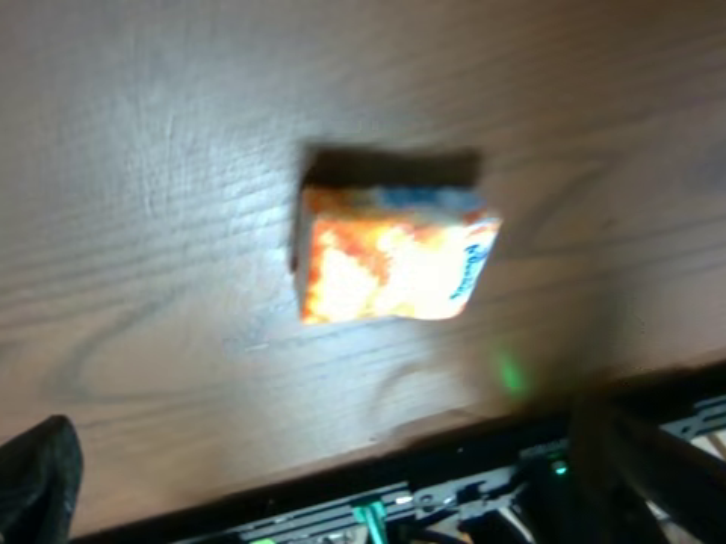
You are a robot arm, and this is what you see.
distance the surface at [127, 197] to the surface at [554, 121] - 6.7 in
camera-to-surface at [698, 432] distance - 14.8 in
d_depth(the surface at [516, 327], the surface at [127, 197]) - 4.2 in
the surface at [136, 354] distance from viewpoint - 9.3 in
